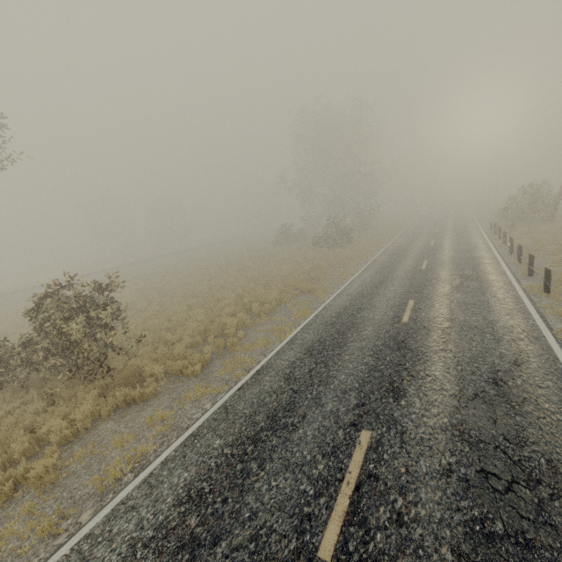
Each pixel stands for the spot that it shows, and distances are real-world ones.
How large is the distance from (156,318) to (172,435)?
30.3 feet

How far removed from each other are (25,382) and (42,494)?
20.4 ft

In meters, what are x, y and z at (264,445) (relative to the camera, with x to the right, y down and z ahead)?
(-0.31, 3.18, 5.42)

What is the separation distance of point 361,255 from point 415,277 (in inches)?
389

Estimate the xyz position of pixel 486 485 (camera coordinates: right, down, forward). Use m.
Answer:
(2.98, 2.97, 4.09)

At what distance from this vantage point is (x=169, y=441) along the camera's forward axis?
6258 millimetres

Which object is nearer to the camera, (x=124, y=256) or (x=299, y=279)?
(x=299, y=279)

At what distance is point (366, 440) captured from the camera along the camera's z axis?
16.8 feet

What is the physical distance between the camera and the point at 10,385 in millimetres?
9398

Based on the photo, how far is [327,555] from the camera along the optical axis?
354cm

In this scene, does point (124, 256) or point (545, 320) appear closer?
point (545, 320)

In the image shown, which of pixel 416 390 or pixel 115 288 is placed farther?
pixel 115 288

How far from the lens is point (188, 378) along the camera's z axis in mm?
8828

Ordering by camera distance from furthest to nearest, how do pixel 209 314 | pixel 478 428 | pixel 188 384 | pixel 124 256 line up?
pixel 124 256, pixel 209 314, pixel 188 384, pixel 478 428

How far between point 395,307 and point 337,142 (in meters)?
34.8

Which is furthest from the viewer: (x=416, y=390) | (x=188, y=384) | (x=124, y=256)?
(x=124, y=256)

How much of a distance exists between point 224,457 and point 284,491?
4.70 ft

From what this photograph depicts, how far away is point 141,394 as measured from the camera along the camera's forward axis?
8.02 meters

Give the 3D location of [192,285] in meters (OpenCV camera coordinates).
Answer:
(-6.99, 0.38, 22.27)

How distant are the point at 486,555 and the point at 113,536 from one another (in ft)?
16.7

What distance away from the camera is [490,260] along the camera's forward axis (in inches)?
611

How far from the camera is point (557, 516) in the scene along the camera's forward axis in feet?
11.8
